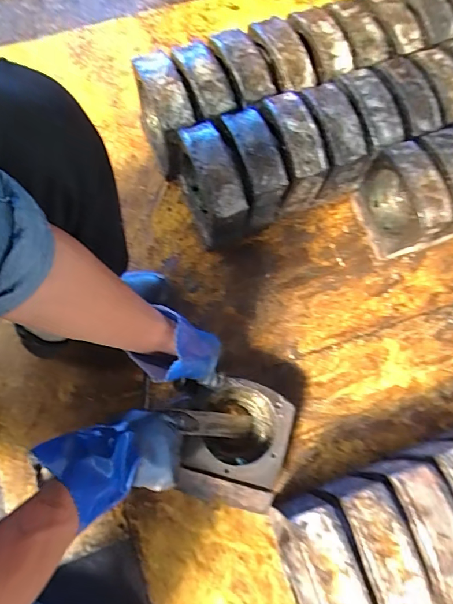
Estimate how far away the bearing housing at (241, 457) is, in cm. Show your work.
Opposite edges: (246, 379), (214, 500)
Actual span ≈ 20.8 cm
Span in the image = √((246 − 214)² + (500 − 379)²) = 125 px
Focal length ≈ 430 px
Depth = focal length × actual span / span in the image = 430 × 20.8 / 125 = 71.6 cm
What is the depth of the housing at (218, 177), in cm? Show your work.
Opposite edges: (190, 127), (232, 240)
Actual span ≈ 21.9 cm
Span in the image = √((232 − 190)² + (240 − 127)²) = 121 px
Depth = focal length × actual span / span in the image = 430 × 21.9 / 121 = 77.8 cm
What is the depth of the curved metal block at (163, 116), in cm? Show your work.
Opposite edges: (136, 57), (175, 177)
Actual span ≈ 23.4 cm
Span in the image = √((175 − 136)² + (177 − 57)²) = 126 px
Depth = focal length × actual span / span in the image = 430 × 23.4 / 126 = 79.9 cm
